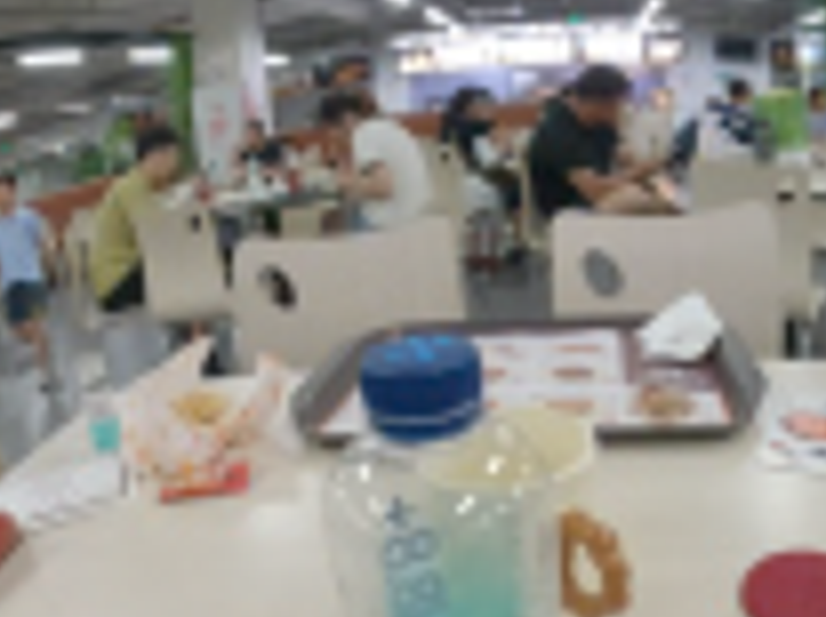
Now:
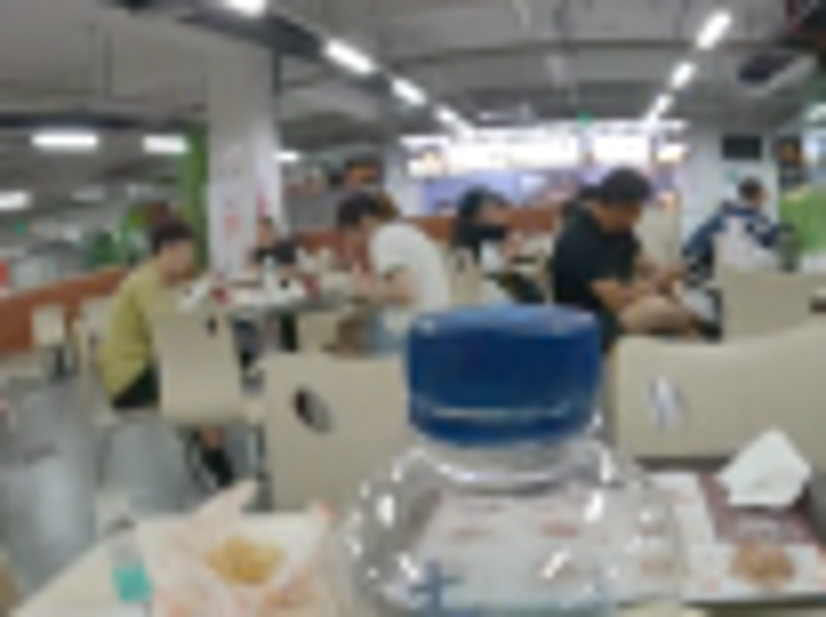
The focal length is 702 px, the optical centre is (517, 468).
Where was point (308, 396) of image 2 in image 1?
[276, 275]
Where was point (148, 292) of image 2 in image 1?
[132, 196]
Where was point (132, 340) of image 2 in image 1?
[117, 244]
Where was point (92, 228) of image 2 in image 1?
[78, 140]
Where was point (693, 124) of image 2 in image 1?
[686, 25]
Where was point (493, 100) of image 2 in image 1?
out of view
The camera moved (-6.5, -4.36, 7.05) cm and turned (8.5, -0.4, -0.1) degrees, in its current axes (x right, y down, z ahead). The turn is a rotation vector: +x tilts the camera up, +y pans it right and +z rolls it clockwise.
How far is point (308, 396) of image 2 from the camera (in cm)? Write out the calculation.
Same point in image 1: (276, 275)
Lens distortion: too large to triangulate
Depth ≈ 93.1 cm
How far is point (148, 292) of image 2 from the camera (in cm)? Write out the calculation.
Same point in image 1: (132, 196)
Lens distortion: too large to triangulate
Depth ≈ 243.4 cm
